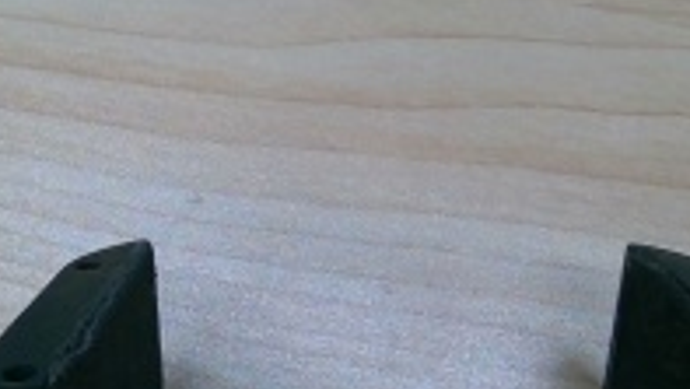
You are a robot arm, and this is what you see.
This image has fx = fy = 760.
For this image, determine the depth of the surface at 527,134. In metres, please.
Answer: The surface at 527,134 sits about 0.130 metres away.
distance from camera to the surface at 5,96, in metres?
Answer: Looks like 0.132 metres.
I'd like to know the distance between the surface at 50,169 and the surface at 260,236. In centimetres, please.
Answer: Roughly 3.7 centimetres in a straight line.
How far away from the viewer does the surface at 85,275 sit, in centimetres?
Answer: I'd estimate 8.2 centimetres.
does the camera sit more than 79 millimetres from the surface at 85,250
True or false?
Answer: true
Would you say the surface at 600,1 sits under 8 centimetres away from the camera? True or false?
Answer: false
